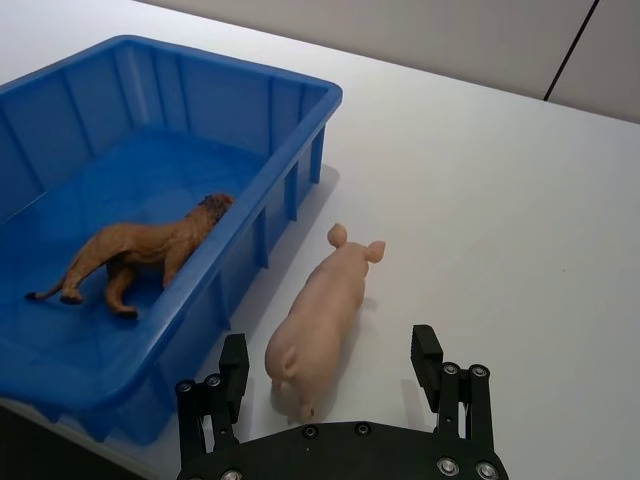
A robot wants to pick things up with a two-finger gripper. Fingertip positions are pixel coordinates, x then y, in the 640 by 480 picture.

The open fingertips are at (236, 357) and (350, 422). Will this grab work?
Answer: No

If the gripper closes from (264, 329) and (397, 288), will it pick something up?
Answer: No

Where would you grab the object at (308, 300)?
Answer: [[281, 299], [373, 336]]

